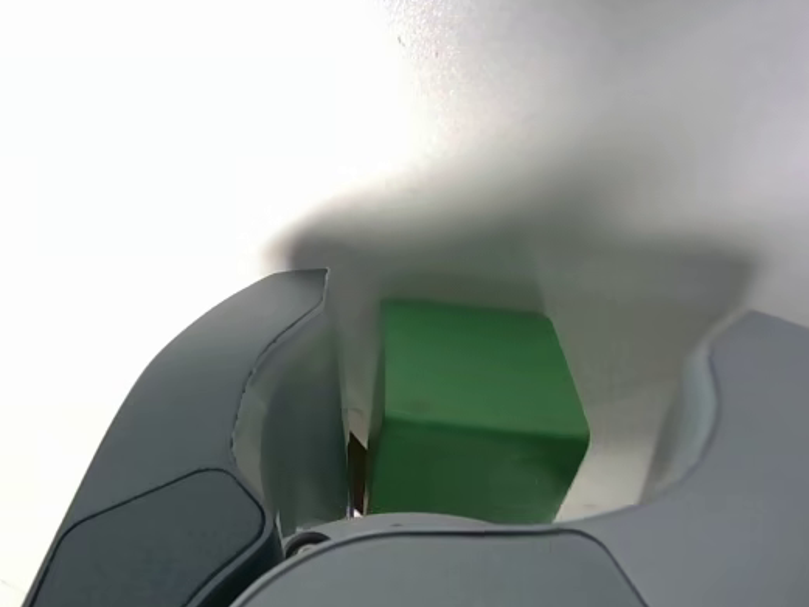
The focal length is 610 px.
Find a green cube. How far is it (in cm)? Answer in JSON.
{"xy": [485, 435], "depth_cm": 11.2}
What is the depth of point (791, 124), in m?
0.113
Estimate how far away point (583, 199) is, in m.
0.126
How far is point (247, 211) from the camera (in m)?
0.134
